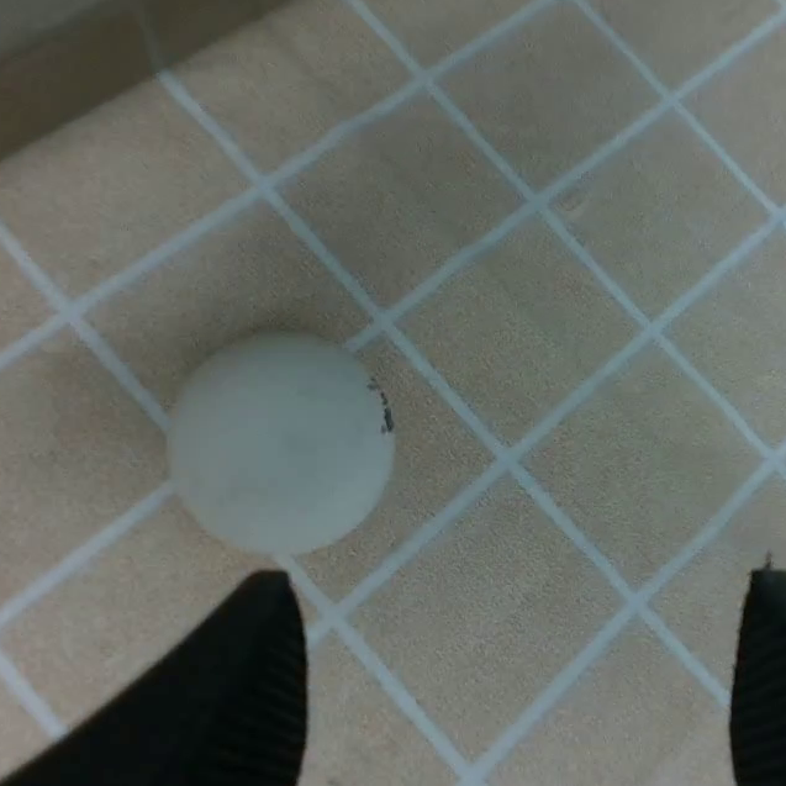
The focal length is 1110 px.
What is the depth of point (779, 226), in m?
0.261
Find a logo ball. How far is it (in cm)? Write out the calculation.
Position in the image: (280, 442)
Edge pixels: (192, 513), (371, 374)
Size in pixels = √((371 - 192)² + (513 - 374)²) = 227 px
True size ≈ 3.8 cm
Distance = focal length · true size / size in pixels = 1110 · 3.8 / 227 = 18.6 cm
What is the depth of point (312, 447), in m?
0.181
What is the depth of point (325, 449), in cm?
18.1
